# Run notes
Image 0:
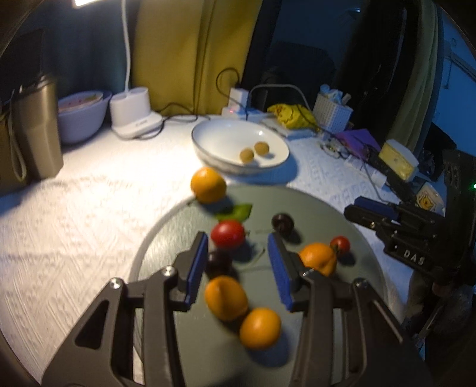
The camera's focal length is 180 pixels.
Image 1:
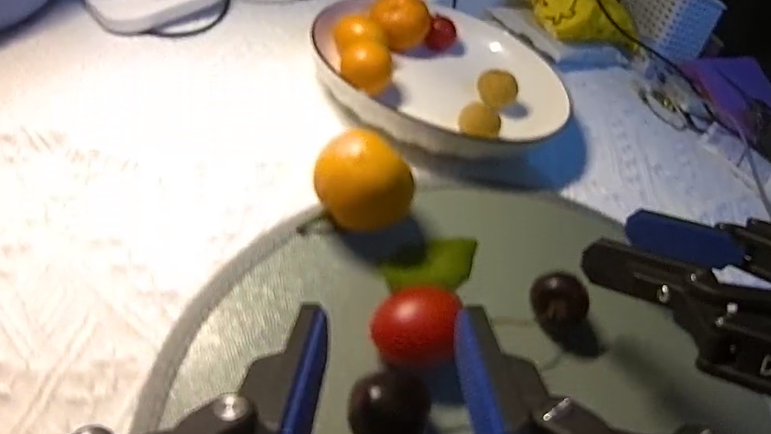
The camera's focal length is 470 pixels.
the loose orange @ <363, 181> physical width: 3.7 cm
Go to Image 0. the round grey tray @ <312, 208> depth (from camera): 25.7 cm
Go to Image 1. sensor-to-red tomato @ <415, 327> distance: 15.5 cm
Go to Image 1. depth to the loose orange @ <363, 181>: 18.2 cm
